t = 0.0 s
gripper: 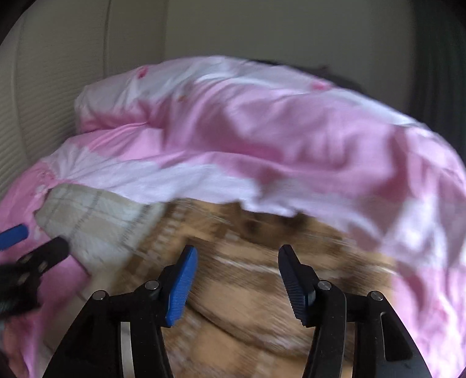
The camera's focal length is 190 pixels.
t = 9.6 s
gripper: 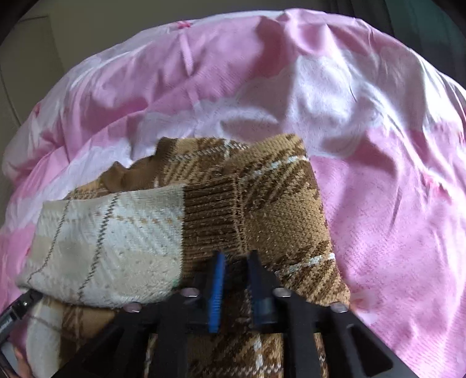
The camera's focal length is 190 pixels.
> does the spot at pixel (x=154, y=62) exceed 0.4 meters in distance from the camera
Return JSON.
{"result": false}
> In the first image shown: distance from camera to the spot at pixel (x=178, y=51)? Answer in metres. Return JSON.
{"result_m": 1.767}
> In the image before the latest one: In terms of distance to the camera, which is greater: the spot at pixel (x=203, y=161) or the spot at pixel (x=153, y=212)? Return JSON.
{"result": "spot at pixel (x=203, y=161)"}
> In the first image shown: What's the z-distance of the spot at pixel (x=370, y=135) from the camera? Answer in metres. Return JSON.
{"result_m": 0.286}
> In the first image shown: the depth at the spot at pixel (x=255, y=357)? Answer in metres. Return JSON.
{"result_m": 0.130}
